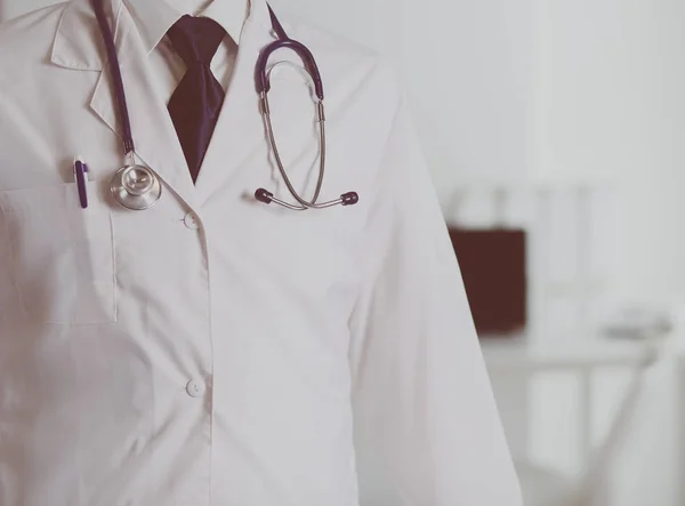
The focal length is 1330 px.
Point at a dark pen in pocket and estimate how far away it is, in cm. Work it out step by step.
Position in the image: (81, 181)
Edge pixels: (79, 157), (85, 208)
Apparent size = √((85 − 79)² + (208 − 157)²) = 51 px
True size ≈ 4.6 cm
Distance from the camera = focal length × true size / apparent size = 1330 × 4.6 / 51 = 120.0 cm
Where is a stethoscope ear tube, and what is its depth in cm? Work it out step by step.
Position in the image: (339, 201)
Edge pixels: (255, 198), (357, 201)
Apparent size = √((357 − 255)² + (201 − 198)²) = 102 px
True size ≈ 9.4 cm
Distance from the camera = focal length × true size / apparent size = 1330 × 9.4 / 102 = 122.6 cm
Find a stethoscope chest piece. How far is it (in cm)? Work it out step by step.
Position in the image: (136, 187)
Edge pixels: (111, 183), (161, 193)
Apparent size = √((161 − 111)² + (193 − 183)²) = 51 px
True size ≈ 4.6 cm
Distance from the camera = focal length × true size / apparent size = 1330 × 4.6 / 51 = 120.0 cm
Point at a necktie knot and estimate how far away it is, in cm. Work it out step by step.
Position in the image: (195, 39)
Edge pixels: (167, 34), (223, 39)
Apparent size = √((223 − 167)² + (39 − 34)²) = 56 px
True size ≈ 5.3 cm
Distance from the camera = focal length × true size / apparent size = 1330 × 5.3 / 56 = 125.9 cm
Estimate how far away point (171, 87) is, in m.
1.26
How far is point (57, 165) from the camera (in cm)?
120.8
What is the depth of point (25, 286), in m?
1.22
